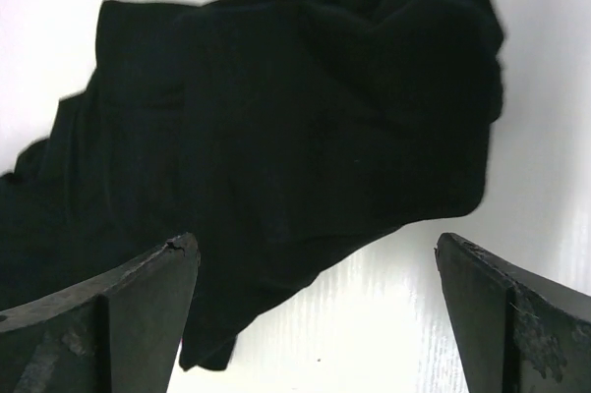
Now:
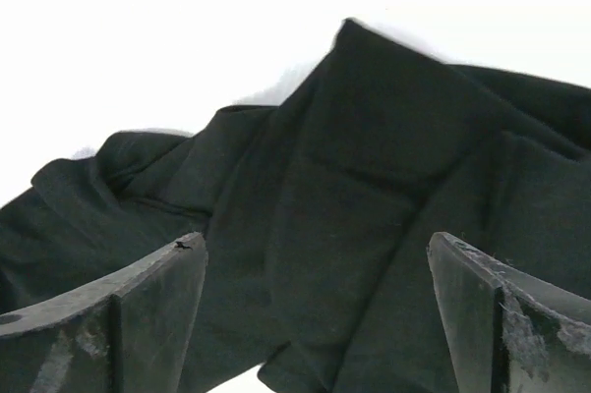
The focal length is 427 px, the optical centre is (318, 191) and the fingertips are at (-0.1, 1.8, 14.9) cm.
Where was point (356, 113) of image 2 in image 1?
[133, 59]
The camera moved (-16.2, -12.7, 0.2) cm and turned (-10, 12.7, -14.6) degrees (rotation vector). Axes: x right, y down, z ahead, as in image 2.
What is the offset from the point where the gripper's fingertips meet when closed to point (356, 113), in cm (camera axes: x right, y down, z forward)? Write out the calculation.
In image 1: (133, 59)
Lens distortion: small
With the camera's turn undone = (133, 59) rotated by (10, -12.7, 14.6) degrees = (45, -120)
Disparity in x = 45 - 356 = -311 px
Pixels from centre = 45 - 318 = -273 px
Depth = (focal length * move right - pixels from centre * move ahead) / disparity = (427 * (-16.2) - (-273) * 0.2) / (-311) = (-6917.4 - (-54.6)) / (-311) = -6862.8 / (-311) = 22.1 cm
Right of the camera = (x - centre x) * depth / focal length = (356 - 318) * 22.1 / 427 = 2.0 cm
Down from the camera = (y - centre y) * depth / focal length = (113 - 191) * 22.1 / 427 = -4.0 cm
Offset = (right, down, depth) - fingertips = (2.0, -4.0, 22.1) - (-0.1, 1.8, 14.9) = (2.1, -5.8, 7.2) cm
Between the fingers? no
